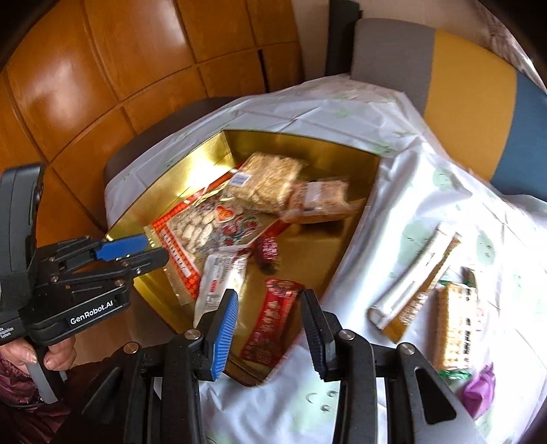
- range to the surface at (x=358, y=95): 49 centimetres
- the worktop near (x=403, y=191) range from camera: 23 centimetres
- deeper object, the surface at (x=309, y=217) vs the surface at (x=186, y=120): the surface at (x=186, y=120)
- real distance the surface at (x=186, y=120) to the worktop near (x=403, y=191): 69 centimetres
